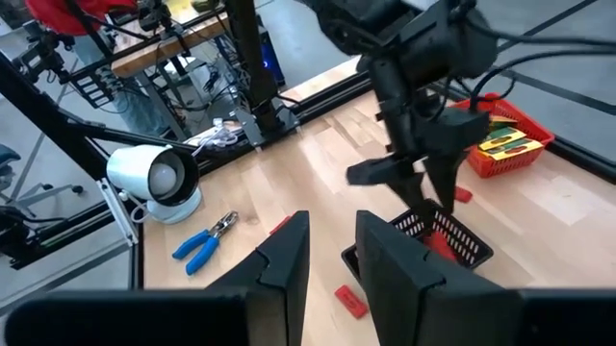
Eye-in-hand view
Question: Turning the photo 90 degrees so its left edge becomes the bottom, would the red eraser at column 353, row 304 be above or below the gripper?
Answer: Above.

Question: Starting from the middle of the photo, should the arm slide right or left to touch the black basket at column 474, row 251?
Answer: Right.

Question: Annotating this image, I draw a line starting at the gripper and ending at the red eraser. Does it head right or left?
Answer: Right.

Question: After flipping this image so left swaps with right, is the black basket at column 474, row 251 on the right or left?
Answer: Left.

